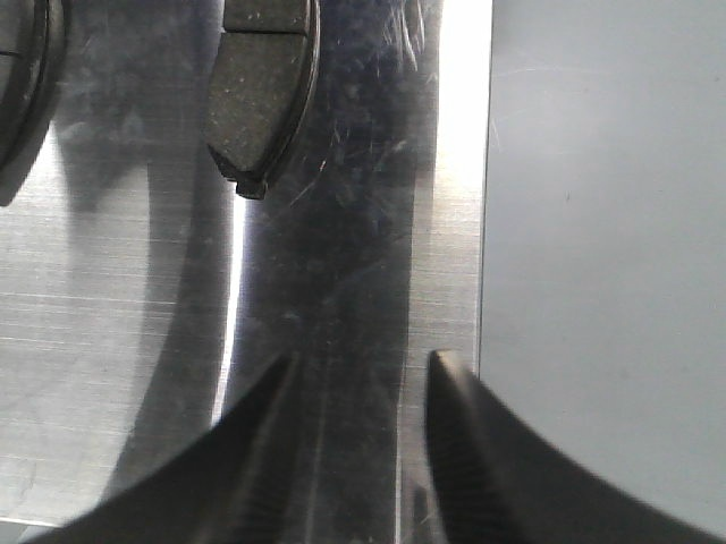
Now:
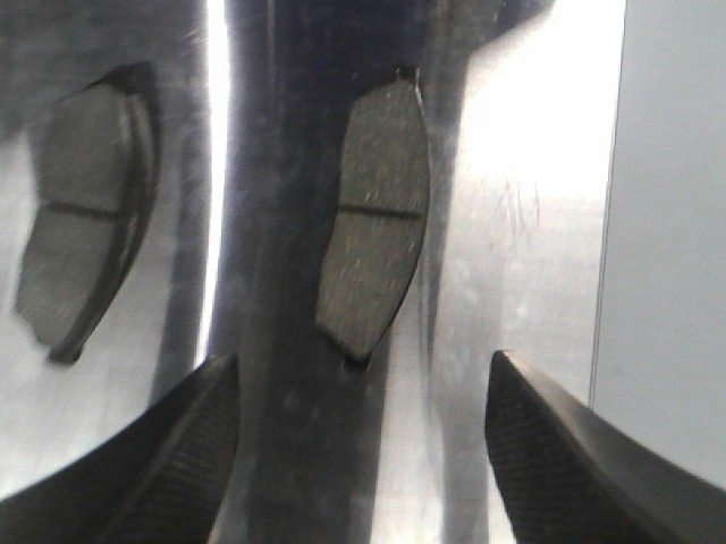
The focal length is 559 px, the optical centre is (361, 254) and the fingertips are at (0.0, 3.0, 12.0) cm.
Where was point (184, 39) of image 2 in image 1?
out of view
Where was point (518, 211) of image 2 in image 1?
[405, 23]
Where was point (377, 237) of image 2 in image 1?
[259, 54]
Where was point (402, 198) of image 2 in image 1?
[283, 16]
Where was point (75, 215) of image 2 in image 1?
out of view
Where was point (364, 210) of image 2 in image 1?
[247, 30]
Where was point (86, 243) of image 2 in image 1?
out of view
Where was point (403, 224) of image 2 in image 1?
[284, 40]
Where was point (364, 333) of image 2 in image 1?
[248, 146]
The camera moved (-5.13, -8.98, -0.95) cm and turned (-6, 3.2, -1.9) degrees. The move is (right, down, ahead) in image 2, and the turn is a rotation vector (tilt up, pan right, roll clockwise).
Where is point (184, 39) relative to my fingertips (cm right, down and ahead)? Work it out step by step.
Same point in image 1: out of view, so can't triangulate
Estimated depth ≈ 22.0 cm
Right of the camera = (x - centre x) · depth / focal length = (184 - 361) · 22.0 / 559 = -7.0 cm
Down from the camera = (y - centre y) · depth / focal length = (39 - 254) · 22.0 / 559 = -8.5 cm
Offset = (right, down, depth) - fingertips = (-7.0, -8.5, 22.0) - (0.0, 3.0, 12.0) = (-7.0, -11.5, 10.0) cm
Between the fingers? no
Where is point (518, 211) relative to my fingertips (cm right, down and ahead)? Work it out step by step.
Same point in image 1: (405, 23)
Lens distortion: small
With the camera's turn undone = (405, 23) rotated by (6, -3.2, 1.9) degrees = (384, -47)
Parallax in y = -47 - 211 = -258 px
Pixels from centre = -47 - 254 = -301 px
Depth = (focal length · move down - pixels from centre · move ahead) / parallax = (559 · (-8.98) - (-301) · (-0.95)) / (-258) = (-5019.82 - 285.95) / (-258) = -5305.77 / (-258) = 20.6 cm
Right of the camera = (x - centre x) · depth / focal length = (518 - 361) · 20.6 / 559 = 5.8 cm
Down from the camera = (y - centre y) · depth / focal length = (211 - 254) · 20.6 / 559 = -1.6 cm
Offset = (right, down, depth) - fingertips = (5.8, -1.6, 20.6) - (0.0, 3.0, 12.0) = (5.8, -4.6, 8.6) cm
Between the fingers? no
